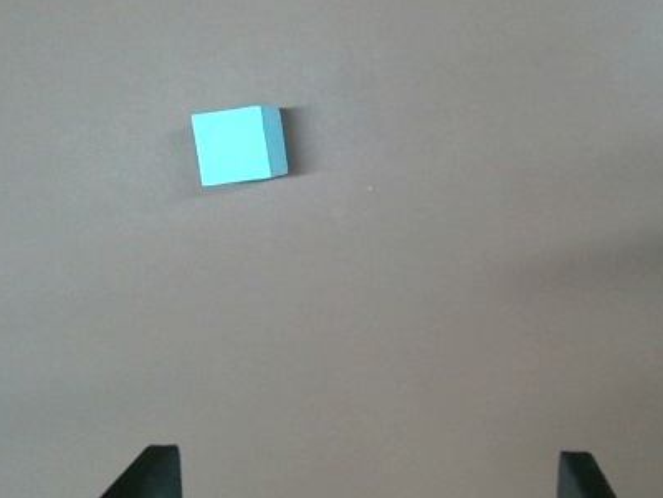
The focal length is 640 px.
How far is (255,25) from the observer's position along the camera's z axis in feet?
1.89

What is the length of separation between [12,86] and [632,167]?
56.8 centimetres

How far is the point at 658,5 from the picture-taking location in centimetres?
50.8

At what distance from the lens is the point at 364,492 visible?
630mm

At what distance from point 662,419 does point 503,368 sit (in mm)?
156

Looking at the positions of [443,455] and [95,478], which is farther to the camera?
[95,478]

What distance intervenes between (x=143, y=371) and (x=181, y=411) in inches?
2.11

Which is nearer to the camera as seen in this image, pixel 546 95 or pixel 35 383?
pixel 546 95

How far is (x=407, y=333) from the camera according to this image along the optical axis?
597 mm

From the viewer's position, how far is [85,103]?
2.021 ft

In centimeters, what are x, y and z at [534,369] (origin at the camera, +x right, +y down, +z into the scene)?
(19.0, 11.3, 58.0)

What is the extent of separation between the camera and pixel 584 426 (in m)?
0.58

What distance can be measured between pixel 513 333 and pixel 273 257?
0.766ft

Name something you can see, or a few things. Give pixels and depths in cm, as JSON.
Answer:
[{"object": "loose blue cube", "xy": [238, 144], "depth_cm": 53.3}]

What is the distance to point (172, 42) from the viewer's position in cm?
59.1

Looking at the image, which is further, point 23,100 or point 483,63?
point 23,100

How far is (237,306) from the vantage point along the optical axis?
62.3cm

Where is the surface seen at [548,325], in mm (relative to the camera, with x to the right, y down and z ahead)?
(199, 70, 571)
